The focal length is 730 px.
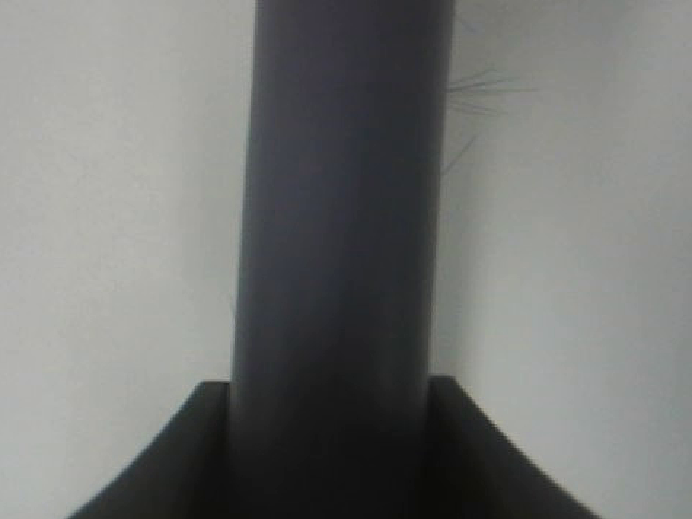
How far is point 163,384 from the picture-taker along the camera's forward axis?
0.228m

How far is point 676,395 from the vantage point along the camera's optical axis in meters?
0.245

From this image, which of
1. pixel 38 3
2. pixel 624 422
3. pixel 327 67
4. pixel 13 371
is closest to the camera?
pixel 327 67

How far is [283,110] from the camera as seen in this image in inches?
3.83

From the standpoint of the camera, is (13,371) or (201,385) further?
(13,371)

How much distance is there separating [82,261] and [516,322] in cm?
13.6

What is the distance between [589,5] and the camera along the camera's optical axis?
21.6cm

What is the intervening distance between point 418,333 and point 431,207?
18 mm

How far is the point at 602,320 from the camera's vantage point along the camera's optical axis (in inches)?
9.33

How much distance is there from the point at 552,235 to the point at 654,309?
4.2cm

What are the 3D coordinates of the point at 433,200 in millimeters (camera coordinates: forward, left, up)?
(103, -12, 8)

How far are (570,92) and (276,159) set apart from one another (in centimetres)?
15.0

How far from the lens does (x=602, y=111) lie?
22.3cm

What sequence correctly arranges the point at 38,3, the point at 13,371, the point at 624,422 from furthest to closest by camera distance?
the point at 624,422
the point at 13,371
the point at 38,3

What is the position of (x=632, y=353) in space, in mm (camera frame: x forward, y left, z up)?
(241, -92, -30)

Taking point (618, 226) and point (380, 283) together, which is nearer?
point (380, 283)

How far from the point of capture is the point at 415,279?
10.0cm

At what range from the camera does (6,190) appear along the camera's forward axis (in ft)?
0.694

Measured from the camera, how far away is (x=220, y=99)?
211 mm

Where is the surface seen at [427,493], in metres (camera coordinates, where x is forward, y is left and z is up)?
(0.107, -0.012, -0.034)

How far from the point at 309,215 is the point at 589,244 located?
0.158 m

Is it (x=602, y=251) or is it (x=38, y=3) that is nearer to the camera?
(x=38, y=3)

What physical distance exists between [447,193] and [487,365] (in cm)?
5.8
